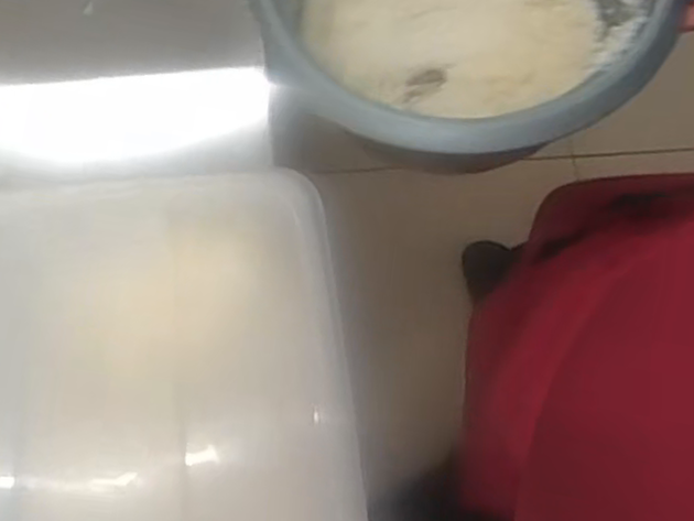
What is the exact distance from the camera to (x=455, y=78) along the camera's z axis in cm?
61.1

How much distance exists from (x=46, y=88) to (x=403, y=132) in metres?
0.32

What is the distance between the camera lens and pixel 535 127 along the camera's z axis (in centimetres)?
47.8

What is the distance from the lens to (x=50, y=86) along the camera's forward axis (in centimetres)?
61.7

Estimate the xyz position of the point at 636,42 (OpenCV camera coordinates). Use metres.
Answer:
(0.181, -0.141, 0.497)

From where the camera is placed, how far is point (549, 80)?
2.006 feet

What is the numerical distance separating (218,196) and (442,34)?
0.27m

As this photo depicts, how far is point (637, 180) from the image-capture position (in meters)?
0.60

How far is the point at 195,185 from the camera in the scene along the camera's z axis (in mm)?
476

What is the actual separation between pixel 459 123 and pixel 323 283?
0.429 ft

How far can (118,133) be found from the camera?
65.3cm

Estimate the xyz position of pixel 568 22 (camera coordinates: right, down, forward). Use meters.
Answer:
(0.176, -0.193, 0.619)

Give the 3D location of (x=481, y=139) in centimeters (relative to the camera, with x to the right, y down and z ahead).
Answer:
(8.2, -7.8, 48.5)

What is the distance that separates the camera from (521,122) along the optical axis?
18.85 inches

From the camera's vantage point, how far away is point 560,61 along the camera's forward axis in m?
0.61
